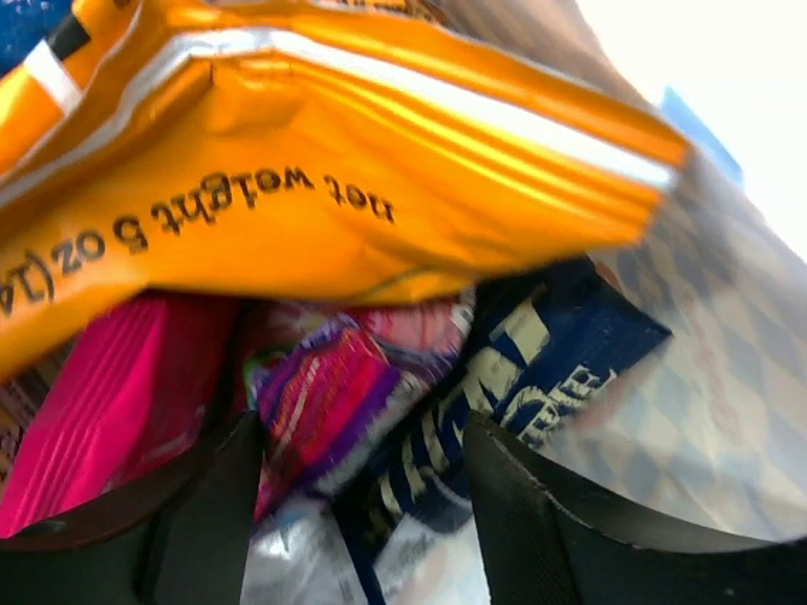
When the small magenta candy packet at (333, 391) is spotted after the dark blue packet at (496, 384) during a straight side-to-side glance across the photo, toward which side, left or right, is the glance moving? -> left
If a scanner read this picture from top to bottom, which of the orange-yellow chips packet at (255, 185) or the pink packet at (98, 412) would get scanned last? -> the pink packet
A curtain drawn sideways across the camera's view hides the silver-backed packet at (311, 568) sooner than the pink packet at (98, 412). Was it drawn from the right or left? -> right
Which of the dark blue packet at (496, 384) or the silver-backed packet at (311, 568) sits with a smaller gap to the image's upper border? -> the dark blue packet
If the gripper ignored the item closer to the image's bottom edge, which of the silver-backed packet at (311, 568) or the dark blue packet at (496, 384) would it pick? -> the dark blue packet
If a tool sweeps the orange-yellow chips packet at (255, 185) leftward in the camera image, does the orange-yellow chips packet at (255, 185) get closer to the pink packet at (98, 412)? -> yes
